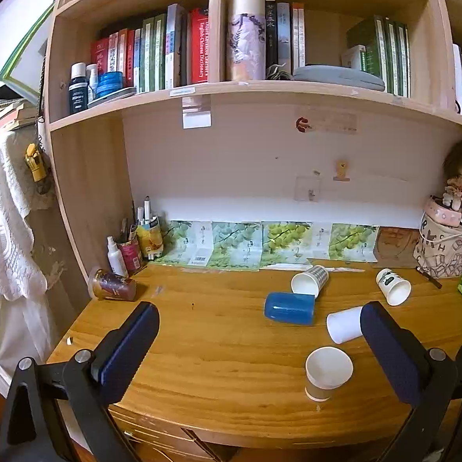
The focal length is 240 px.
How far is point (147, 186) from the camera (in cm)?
68.5
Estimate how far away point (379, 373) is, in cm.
35.0
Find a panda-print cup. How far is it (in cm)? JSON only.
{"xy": [395, 287], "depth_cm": 51.0}
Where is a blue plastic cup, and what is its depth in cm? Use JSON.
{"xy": [283, 307], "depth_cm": 46.4}
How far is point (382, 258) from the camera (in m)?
0.699
